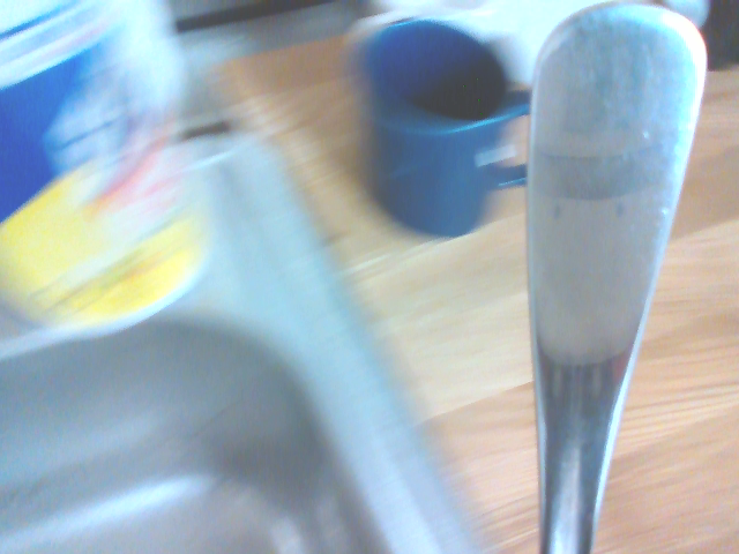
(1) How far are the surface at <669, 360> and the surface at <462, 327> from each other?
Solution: Around 10.7 cm
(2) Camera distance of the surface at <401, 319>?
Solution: Around 36.8 cm
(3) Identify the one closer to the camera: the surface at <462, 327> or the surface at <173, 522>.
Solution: The surface at <173, 522>
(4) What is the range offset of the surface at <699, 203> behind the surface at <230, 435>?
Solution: Around 9.7 cm
